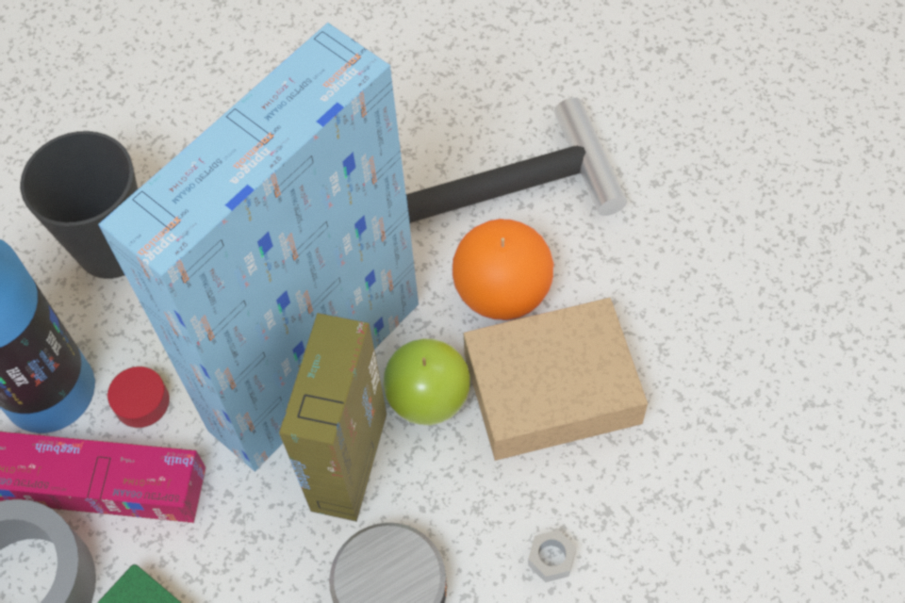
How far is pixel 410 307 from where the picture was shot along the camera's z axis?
1075 millimetres

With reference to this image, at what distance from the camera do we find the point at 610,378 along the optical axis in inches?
39.50

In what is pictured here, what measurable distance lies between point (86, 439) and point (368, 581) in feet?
0.808

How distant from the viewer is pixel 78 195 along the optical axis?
3.598 ft

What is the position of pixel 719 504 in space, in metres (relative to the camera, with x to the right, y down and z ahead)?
(0.204, 0.155, 0.998)

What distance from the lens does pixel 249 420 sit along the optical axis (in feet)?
3.131

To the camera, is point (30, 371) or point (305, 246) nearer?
point (305, 246)

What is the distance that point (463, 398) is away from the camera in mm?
1006

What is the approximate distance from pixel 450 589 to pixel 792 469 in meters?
0.280

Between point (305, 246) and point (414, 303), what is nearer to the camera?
point (305, 246)

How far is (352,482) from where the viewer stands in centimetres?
94.9

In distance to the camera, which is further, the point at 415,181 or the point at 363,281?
the point at 415,181

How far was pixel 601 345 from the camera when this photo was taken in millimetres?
1016

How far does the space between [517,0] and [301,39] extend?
0.679 ft

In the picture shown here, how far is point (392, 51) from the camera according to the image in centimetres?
121.1

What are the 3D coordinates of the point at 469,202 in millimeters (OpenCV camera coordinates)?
(15, -85, 1114)

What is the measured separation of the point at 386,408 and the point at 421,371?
7.0cm
